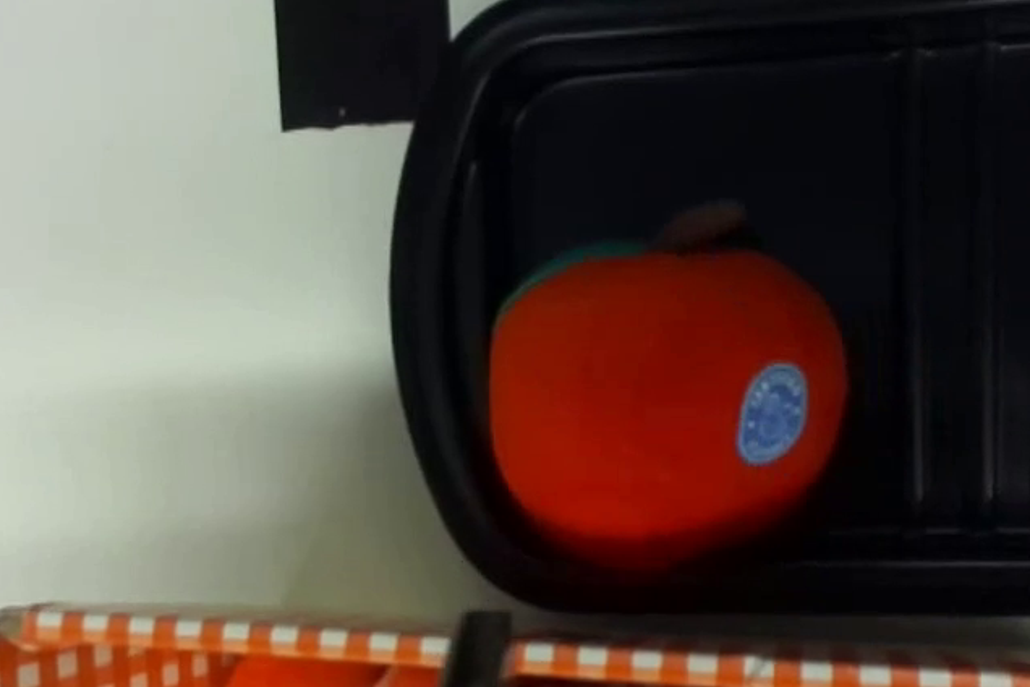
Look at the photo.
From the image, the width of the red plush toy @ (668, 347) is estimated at 3 inches.
